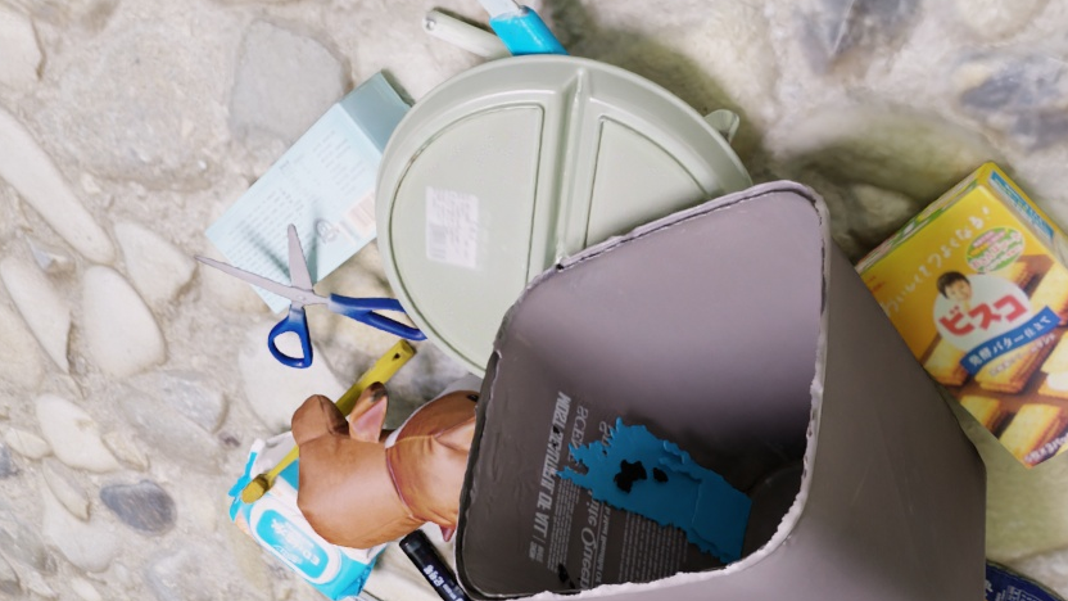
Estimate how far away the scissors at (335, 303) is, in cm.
78.4
